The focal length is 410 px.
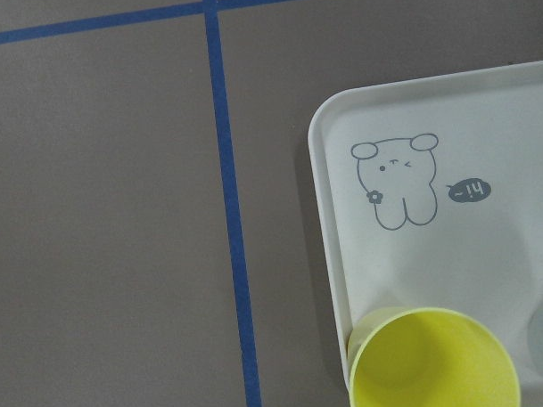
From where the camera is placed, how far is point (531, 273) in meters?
0.273

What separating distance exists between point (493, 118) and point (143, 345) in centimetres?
28.6

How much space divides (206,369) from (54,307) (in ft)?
0.376

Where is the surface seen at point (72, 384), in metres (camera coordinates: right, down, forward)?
(-0.135, 0.123, 0.280)

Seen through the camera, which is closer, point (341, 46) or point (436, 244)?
point (436, 244)

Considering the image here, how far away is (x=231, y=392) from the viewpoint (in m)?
0.274

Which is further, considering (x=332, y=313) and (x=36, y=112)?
(x=36, y=112)

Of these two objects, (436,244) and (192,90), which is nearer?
(436,244)

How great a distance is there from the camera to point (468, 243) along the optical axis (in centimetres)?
27.7

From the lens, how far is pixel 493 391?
0.213 metres

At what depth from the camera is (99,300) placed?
286 millimetres

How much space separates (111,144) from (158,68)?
6.6 centimetres

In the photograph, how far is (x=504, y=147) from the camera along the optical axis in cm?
28.4

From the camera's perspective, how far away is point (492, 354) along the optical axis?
0.210 m

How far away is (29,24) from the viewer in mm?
315

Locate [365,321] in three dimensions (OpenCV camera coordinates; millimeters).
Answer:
(59, 75, 263)

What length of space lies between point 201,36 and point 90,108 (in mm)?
97

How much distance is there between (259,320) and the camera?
27.9 centimetres

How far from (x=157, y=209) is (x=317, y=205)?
0.113m

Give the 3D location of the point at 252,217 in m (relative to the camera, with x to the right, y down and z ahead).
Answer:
(-0.013, 0.010, 0.288)

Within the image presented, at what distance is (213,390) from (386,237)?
15.4cm
